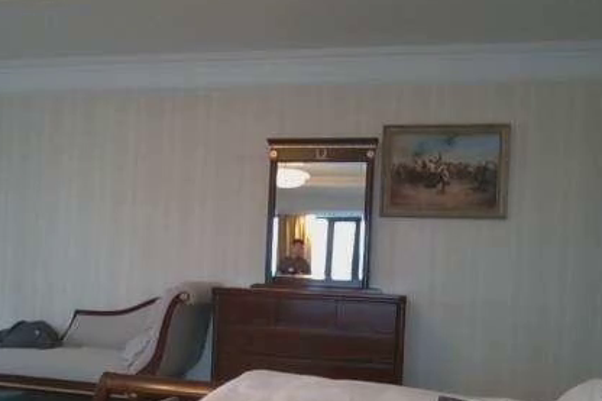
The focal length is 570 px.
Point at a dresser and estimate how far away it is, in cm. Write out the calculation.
Position in the image: (342, 335)
Opposite edges: (213, 335), (403, 335)
Apparent size = 403 - 213 = 190 px
Actual size ≈ 110.3 cm
Distance = focal length * actual size / apparent size = 570 * 110.3 / 190 = 330.9 cm
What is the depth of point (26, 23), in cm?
343.9
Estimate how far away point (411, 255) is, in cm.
361.0
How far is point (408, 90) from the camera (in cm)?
361.7
